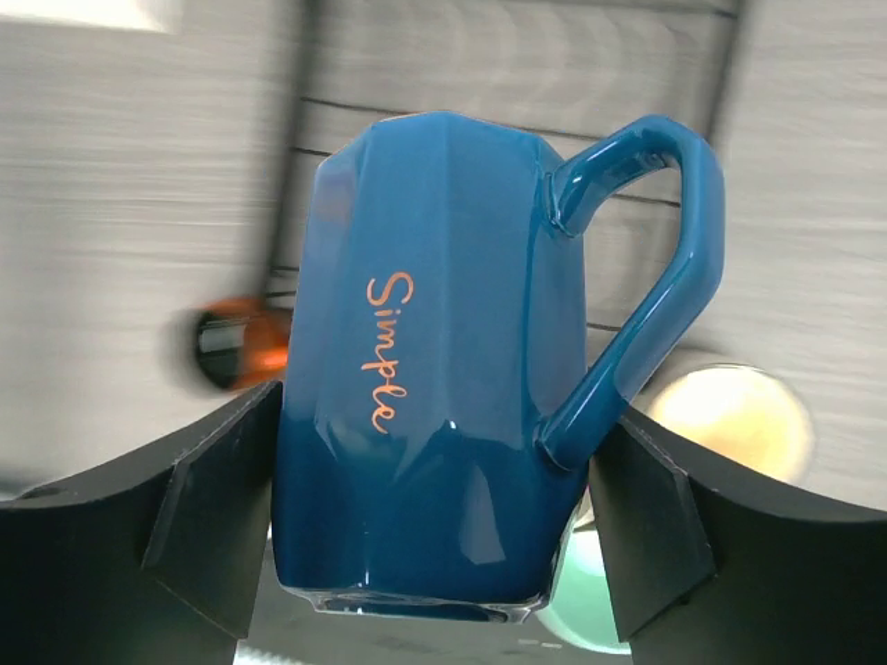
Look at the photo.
the blue mug real width: 7.4 cm.
lens-to-blue mug distance: 9.7 cm.
